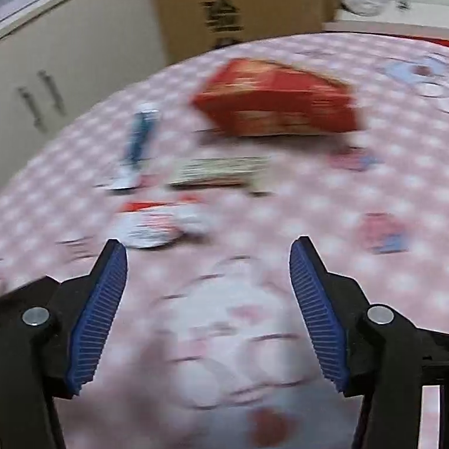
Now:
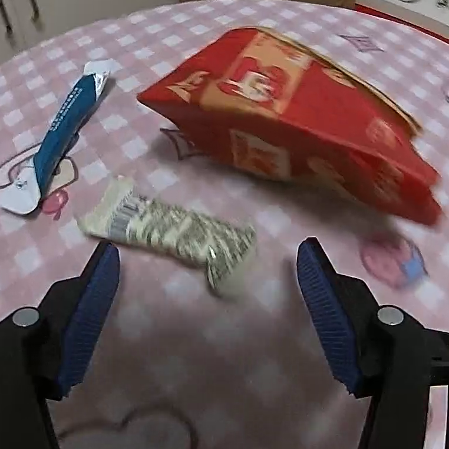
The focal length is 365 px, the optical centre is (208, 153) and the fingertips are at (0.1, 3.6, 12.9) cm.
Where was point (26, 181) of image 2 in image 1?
[124, 174]
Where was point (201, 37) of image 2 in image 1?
[206, 76]
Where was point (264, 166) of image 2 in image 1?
[260, 128]
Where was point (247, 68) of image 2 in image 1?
[240, 76]
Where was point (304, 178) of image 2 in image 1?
[285, 127]
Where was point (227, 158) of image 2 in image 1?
[237, 132]
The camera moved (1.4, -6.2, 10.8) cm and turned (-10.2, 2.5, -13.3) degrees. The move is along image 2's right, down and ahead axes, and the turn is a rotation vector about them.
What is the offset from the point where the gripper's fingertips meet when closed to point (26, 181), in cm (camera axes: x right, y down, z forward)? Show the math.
Same point in image 1: (124, 174)
Lens distortion: noticeable, but triangulation still works here
Corrected for the turn = (124, 174) rotated by (10.2, -2.5, 13.3) degrees = (111, 87)
Parallax in y = 87 - 181 = -94 px
Pixels from centre = 87 - 153 = -66 px
Depth = (focal length × move down - pixels from centre × move ahead) / parallax = (365 × (-6.2) - (-66) × 10.8) / (-94) = (-2263 - (-712.8)) / (-94) = -1550.2 / (-94) = 16.5 cm
Right of the camera ≈ -9.0 cm
Down from the camera ≈ 1.4 cm
Offset = (right, down, depth) - fingertips = (-9.0, 1.4, 16.5) - (0.1, 3.6, 12.9) = (-9.1, -2.2, 3.6) cm
Between the fingers? no
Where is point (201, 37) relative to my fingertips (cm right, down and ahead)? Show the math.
Same point in image 1: (206, 76)
Lens distortion: too large to triangulate
Depth ≈ 24.8 cm
Right of the camera ≈ -0.5 cm
Down from the camera ≈ -8.2 cm
Offset = (right, down, depth) - fingertips = (-0.5, -8.2, 24.8) - (0.1, 3.6, 12.9) = (-0.6, -11.8, 11.9) cm
Between the fingers? no
